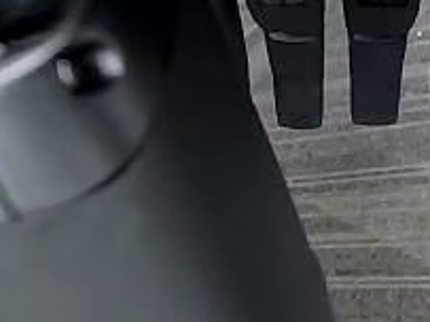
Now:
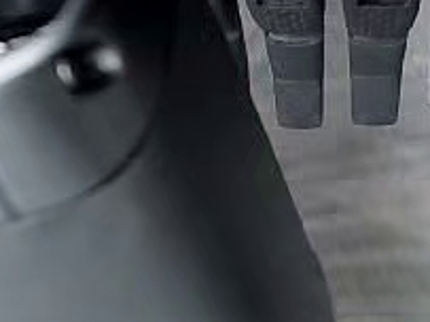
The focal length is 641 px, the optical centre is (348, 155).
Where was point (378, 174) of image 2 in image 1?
[389, 192]
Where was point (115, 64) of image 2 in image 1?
on the gripper
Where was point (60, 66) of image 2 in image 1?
on the gripper
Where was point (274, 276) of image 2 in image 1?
on the gripper
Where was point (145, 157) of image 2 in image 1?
on the gripper
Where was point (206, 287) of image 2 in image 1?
on the gripper
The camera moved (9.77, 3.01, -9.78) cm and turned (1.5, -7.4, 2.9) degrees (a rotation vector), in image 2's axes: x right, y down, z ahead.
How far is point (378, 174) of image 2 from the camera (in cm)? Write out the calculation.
In image 1: (389, 192)
Lens distortion: small
Corrected for the turn = (389, 192) rotated by (-1.5, 7.4, -2.9) degrees = (476, 205)
Shift in x = 476 - 378 = 98 px
Pixels from centre = 476 - 348 = 128 px
Depth = (focal length × move right - pixels from centre × move ahead) / shift = (641 × 9.77 - 128 × (-9.78)) / 98 = (6262.57 - (-1251.84)) / 98 = 7514.41 / 98 = 76.7 cm
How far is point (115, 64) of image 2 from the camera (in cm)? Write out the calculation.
In image 1: it moves with the camera, so can't triangulate
Depth by eye ≈ 5.1 cm
